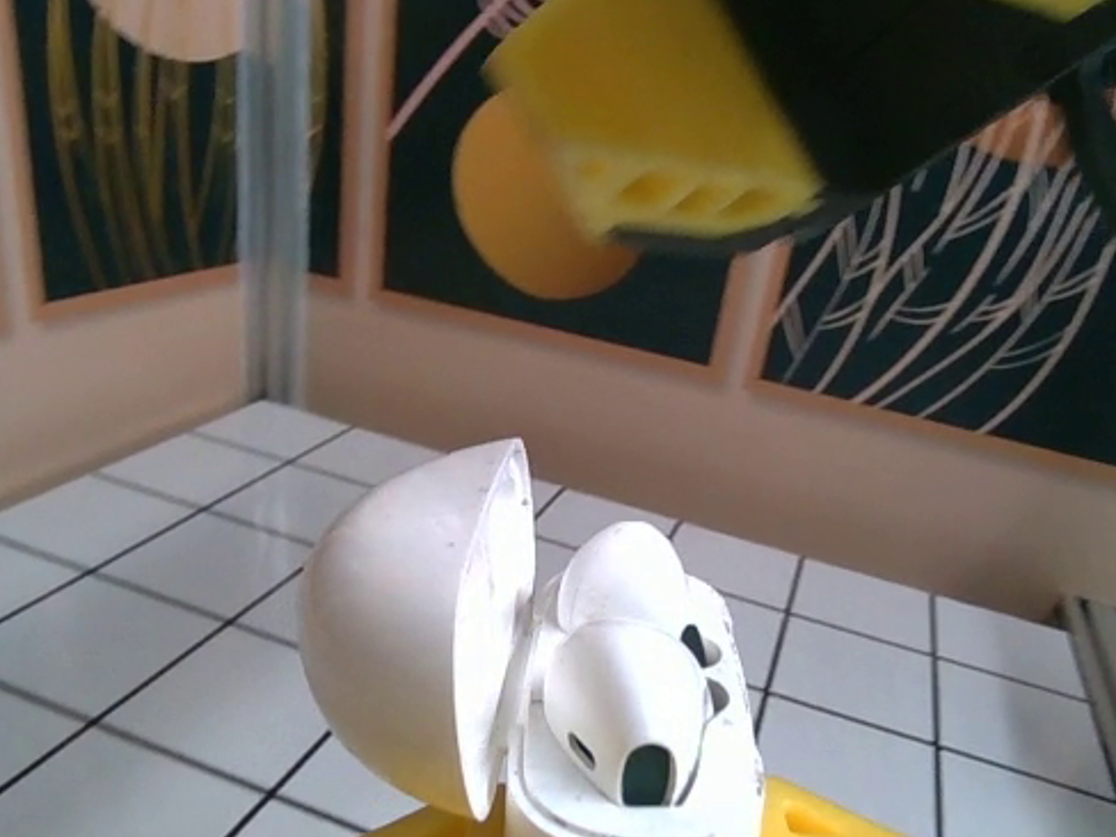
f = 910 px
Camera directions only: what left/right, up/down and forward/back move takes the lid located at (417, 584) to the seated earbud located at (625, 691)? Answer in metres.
right: 0.015 m; down: 0.008 m; back: 0.000 m
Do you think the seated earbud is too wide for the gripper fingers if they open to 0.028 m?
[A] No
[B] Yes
A
